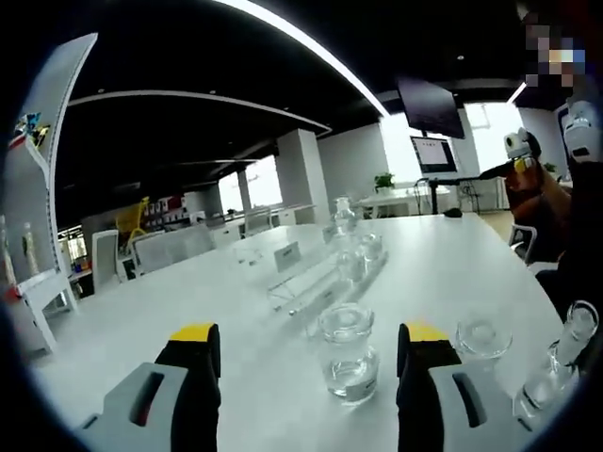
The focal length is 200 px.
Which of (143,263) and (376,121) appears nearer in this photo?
(143,263)

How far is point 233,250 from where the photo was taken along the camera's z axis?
0.921 m

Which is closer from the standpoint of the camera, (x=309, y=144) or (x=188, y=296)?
(x=188, y=296)

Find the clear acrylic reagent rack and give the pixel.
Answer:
(316, 282)

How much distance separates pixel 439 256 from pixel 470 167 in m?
4.830

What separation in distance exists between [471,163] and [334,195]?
3.867 metres

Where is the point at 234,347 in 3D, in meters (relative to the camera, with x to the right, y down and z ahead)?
(-0.099, 0.159, 0.222)

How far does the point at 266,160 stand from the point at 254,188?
89.2 centimetres

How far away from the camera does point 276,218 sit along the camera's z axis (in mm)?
3199

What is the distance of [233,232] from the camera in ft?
8.222

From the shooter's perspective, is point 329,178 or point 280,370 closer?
point 280,370

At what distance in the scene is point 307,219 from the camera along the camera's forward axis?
462.5 cm

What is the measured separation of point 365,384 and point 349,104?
4.681 meters

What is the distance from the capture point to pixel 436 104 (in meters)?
0.828

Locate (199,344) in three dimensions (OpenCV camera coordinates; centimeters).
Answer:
(-5.3, 5.5, 7.5)

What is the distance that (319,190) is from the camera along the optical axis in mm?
4773

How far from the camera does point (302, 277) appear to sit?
11.44 inches

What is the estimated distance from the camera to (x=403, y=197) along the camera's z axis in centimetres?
212.7
